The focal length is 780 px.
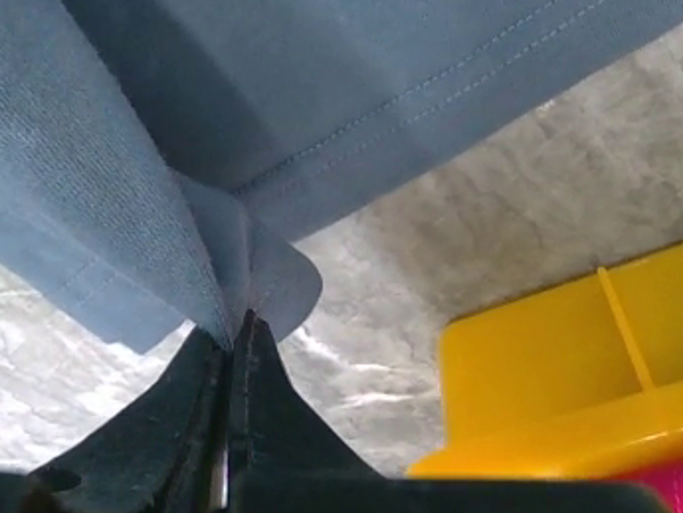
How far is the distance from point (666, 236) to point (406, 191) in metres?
0.071

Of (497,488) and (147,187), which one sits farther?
(147,187)

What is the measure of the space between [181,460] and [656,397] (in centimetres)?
12.0

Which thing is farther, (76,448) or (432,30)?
(432,30)

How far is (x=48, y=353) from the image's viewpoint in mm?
237

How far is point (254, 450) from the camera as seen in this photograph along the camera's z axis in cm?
8.4

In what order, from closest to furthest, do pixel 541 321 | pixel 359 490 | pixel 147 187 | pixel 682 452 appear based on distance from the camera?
1. pixel 359 490
2. pixel 147 187
3. pixel 682 452
4. pixel 541 321

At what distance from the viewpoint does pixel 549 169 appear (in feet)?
0.643

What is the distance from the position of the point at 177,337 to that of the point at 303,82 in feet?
0.310

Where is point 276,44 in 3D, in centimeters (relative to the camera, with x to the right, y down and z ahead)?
(-1.4, -4.6, 16.9)

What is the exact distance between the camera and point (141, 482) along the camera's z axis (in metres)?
0.072

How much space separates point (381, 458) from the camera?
0.282 meters

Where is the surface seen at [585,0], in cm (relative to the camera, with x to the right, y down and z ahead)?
(5.0, -5.3, 16.6)

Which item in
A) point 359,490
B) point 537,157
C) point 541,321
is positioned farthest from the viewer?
point 541,321

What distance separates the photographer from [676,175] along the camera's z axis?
0.199m

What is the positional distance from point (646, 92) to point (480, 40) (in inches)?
1.63

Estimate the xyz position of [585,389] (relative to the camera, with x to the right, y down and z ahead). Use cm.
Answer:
(5.7, 3.1, 19.2)

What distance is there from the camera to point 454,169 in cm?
19.5

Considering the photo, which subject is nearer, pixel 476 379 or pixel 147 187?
pixel 147 187

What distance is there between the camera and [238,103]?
0.179 metres

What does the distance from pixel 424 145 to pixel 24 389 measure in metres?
0.154

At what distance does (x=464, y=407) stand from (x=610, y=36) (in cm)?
9.7

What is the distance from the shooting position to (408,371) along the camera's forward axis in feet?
0.812
